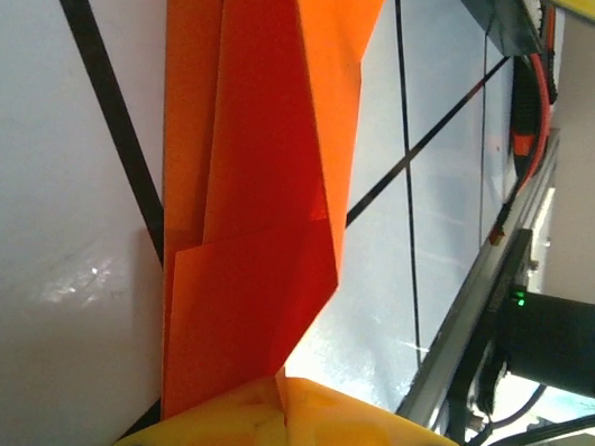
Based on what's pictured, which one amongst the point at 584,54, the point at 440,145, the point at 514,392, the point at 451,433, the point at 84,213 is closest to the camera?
the point at 84,213

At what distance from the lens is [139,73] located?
63 millimetres

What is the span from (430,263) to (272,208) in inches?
5.11

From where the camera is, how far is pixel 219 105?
0.073 m

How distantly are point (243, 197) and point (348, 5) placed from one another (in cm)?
5.3

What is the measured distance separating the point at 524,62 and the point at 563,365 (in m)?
0.191

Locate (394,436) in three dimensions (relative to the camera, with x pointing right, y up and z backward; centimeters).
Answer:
(1.5, -3.3, -6.7)

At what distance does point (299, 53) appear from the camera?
0.253 ft

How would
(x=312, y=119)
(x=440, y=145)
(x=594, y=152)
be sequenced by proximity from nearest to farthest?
(x=312, y=119) < (x=440, y=145) < (x=594, y=152)

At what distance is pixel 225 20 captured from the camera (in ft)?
0.233

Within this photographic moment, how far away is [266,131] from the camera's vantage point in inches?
3.04

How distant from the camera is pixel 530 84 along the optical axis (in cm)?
27.5

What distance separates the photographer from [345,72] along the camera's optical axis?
101mm

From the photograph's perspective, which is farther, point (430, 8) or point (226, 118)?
point (430, 8)

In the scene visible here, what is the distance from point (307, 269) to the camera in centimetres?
8.6

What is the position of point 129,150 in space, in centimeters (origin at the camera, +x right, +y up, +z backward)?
(-2.4, 1.1, -6.3)

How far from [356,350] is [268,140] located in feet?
0.284

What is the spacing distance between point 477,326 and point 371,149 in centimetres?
20.9

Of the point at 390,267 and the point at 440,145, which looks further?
the point at 440,145

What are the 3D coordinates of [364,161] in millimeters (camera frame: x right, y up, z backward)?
(19, 17, -127)

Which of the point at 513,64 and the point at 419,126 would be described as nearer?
the point at 419,126

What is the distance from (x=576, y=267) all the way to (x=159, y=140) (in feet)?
2.230

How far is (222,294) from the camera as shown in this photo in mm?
78
